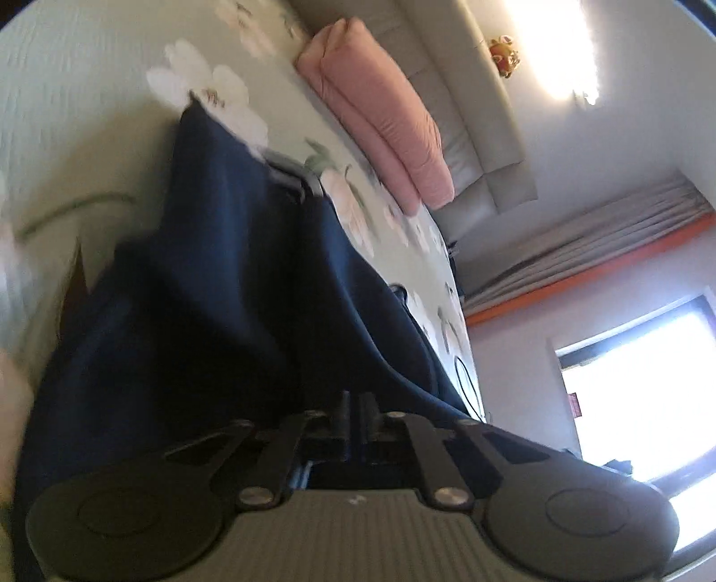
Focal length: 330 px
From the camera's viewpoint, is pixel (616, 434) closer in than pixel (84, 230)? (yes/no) no
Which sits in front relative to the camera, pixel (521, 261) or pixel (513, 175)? It's pixel (513, 175).
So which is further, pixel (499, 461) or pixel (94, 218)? Pixel (94, 218), by depth.
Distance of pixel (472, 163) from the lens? 4.9 feet.
